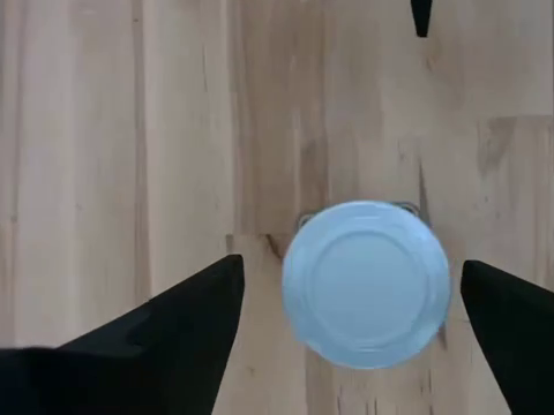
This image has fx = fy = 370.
### Give the two-axis move, ignoring depth, that centers the gripper on the white lid. (Unit: centimeters) Number only. Use signs: + is right and up.
[0.1, 0.7]

